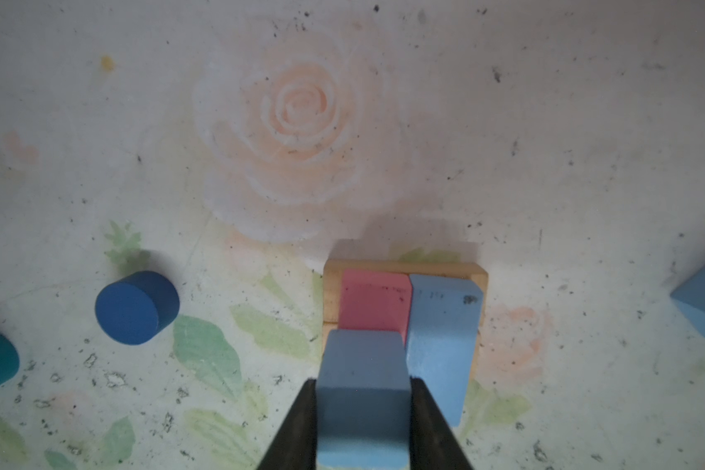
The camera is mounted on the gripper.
Who's closer to the camera, the blue slab at <364, 380> or the pink slab at <375, 294>?
a) the blue slab
b) the pink slab
a
What would you say the width of the pink slab at <375, 294> is?
a) 28 millimetres
b) 10 millimetres
c) 6 millimetres
d) 17 millimetres
a
